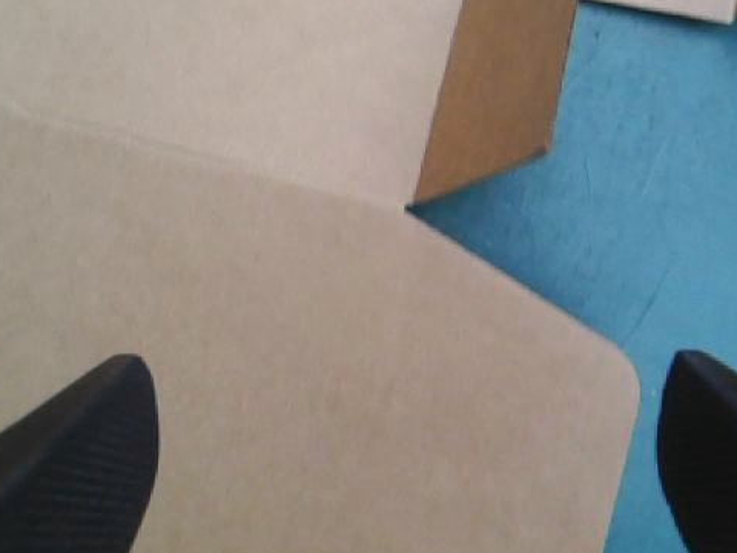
Query: Distance of the surface at 294,501 from the lens?
A) 31.6 cm
B) 74.9 cm
C) 48.6 cm
Result: A) 31.6 cm
Query: Distance of the surface at 105,218 from the lens?
A) 31.9 cm
B) 15.0 cm
Result: A) 31.9 cm
Query: Distance of the surface at 65,349 from the lens?
A) 32.2 cm
B) 3.5 cm
C) 7.4 cm
D) 15.4 cm
Result: A) 32.2 cm
